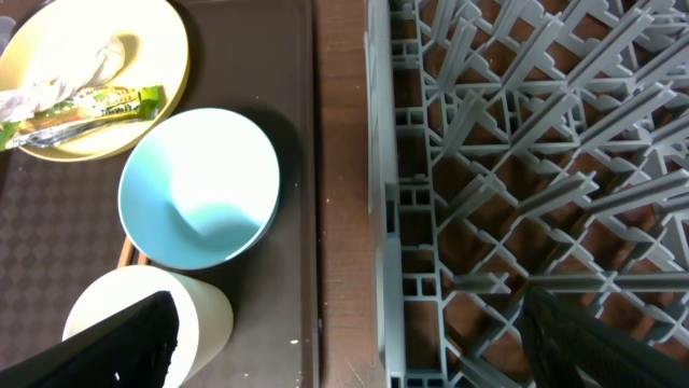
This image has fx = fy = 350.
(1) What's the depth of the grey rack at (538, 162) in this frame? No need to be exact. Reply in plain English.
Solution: Somewhere near 11 in.
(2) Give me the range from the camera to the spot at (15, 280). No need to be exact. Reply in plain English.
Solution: Estimated at 11 in.
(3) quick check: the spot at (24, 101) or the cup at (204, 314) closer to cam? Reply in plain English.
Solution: Should be the cup at (204, 314).
